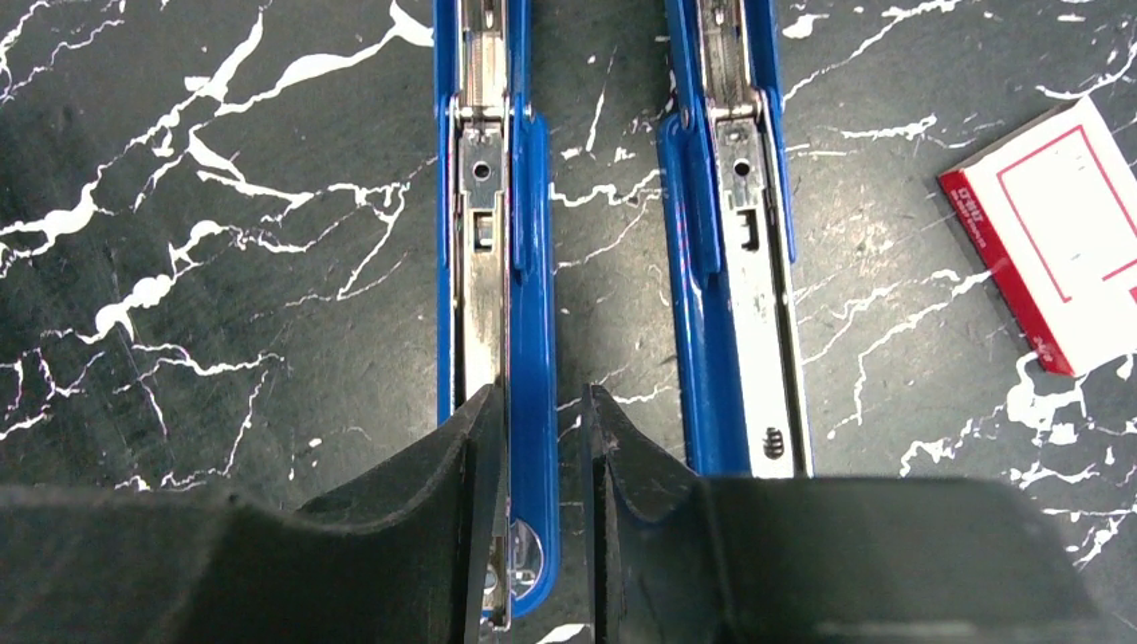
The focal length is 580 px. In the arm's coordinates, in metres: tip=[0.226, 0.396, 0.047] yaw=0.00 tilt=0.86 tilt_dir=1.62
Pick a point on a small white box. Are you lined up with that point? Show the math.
Small white box: pixel (1043, 191)
Where the gripper would land if lowered vertically: (545, 386)
Offset right in the image ≈ 0.139 m
Offset up in the image ≈ 0.054 m
Image right, in the arm's axes = (cos(yaw), sin(yaw)) = (cos(0.00), sin(0.00)) = (1.000, 0.000)
Image up, in the arm's axes = (-sin(yaw), cos(yaw)) = (0.000, 1.000)
Move = offset right × image right + offset up × image up = 0.139 × (1.000, 0.000) + 0.054 × (0.000, 1.000) = (0.139, 0.054) m
Target = tip + move = (0.226, 0.396) + (0.139, 0.054) = (0.365, 0.450) m
Distance to move = √(0.139² + 0.054²) = 0.149 m
Lined up (within 0.02 m)? 0.149 ≥ 0.02, so no
